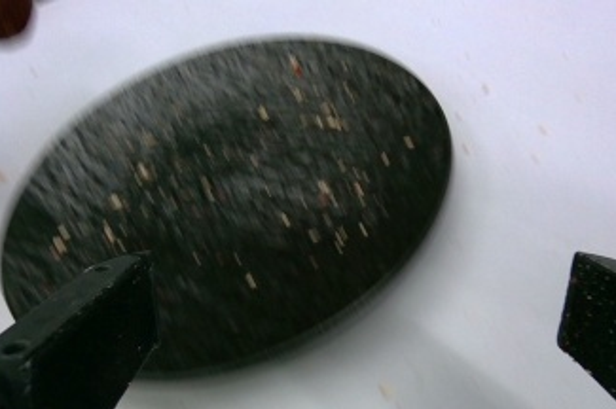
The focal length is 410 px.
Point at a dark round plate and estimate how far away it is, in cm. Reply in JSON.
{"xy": [256, 165], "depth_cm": 20.6}
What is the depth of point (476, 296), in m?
0.155
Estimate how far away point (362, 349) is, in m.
0.150
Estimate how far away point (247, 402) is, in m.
0.146
